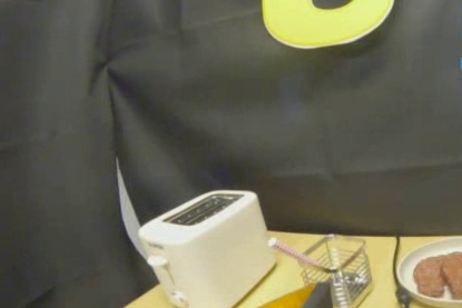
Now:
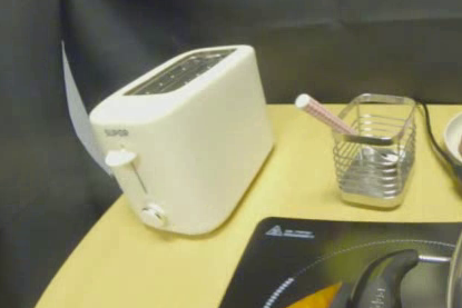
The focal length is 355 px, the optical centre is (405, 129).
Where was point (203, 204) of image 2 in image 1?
[214, 297]
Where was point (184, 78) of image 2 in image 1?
[206, 213]
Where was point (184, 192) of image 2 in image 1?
[200, 288]
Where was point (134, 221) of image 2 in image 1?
[164, 301]
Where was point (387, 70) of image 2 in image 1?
[371, 206]
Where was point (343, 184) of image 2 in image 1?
hidden
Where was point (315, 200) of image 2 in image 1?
hidden
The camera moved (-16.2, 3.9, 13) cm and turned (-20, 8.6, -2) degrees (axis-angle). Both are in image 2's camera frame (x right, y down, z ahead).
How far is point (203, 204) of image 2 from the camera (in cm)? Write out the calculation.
Same point in image 1: (214, 297)
Lens distortion: too large to triangulate
Estimated depth ~ 34.7 cm
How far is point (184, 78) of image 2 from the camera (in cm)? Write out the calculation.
Same point in image 1: (206, 213)
Lens distortion: too large to triangulate
Estimated depth ~ 35.6 cm
